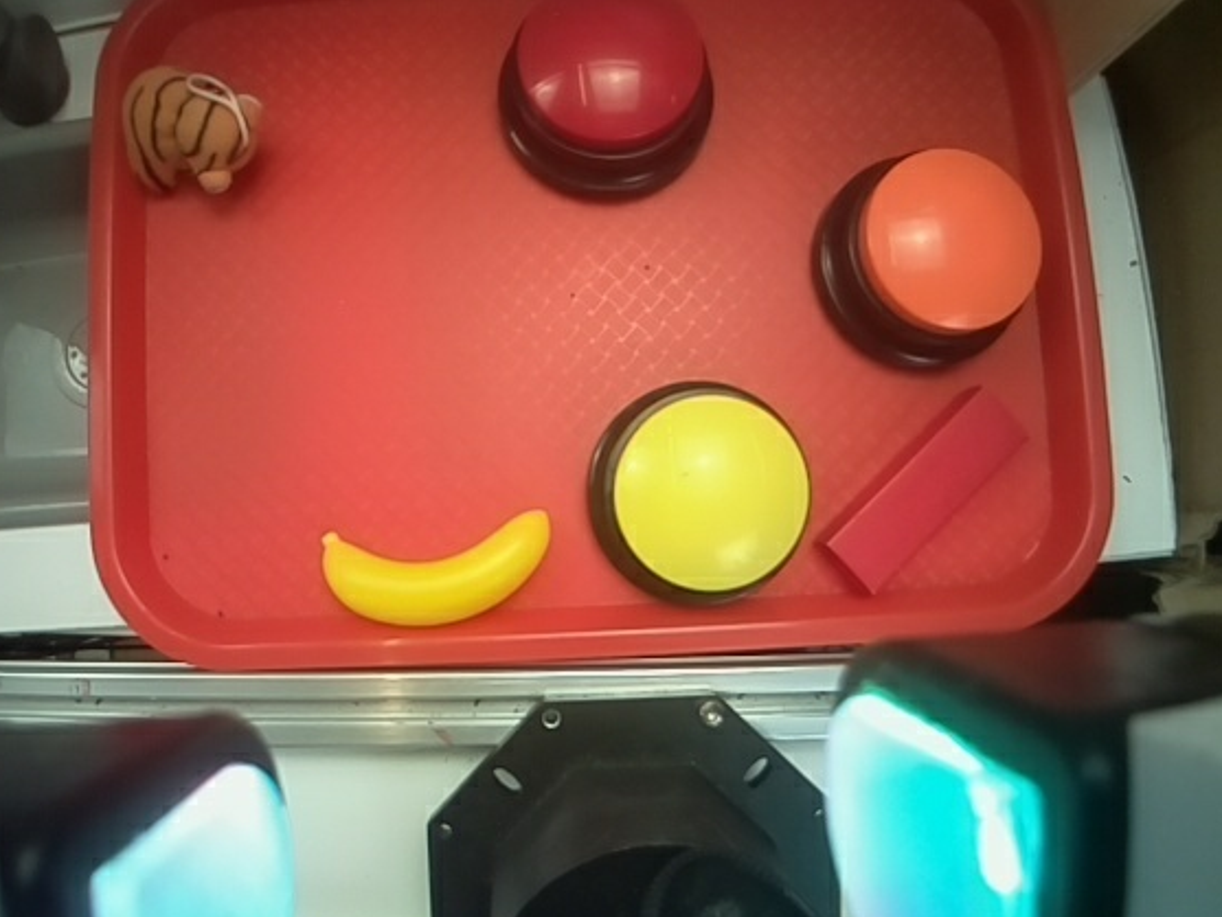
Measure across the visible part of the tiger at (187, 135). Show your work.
Physical span ≈ 3.9 cm
Opposite edges: (181, 173), (198, 73)
Span in the image = √((198 − 181)² + (173 − 73)²) = 101 px
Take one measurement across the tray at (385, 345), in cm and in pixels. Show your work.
Physical span ≈ 41.4 cm
Opposite edges: (93, 315), (1095, 315)
Span in the image = 1095 − 93 = 1002 px
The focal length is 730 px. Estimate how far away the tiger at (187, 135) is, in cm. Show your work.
Depth = focal length × physical span / span in the image = 730 × 3.9 / 101 = 28.2 cm
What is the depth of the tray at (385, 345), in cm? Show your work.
Depth = focal length × physical span / span in the image = 730 × 41.4 / 1002 = 30.2 cm
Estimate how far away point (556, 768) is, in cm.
27.0
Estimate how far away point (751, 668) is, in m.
0.285
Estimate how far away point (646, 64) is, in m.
0.266
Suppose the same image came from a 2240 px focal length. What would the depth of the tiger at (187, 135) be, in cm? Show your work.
Depth = focal length × physical span / span in the image = 2240 × 3.9 / 101 = 86.5 cm
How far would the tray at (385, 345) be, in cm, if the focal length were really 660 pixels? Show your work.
Depth = focal length × physical span / span in the image = 660 × 41.4 / 1002 = 27.3 cm
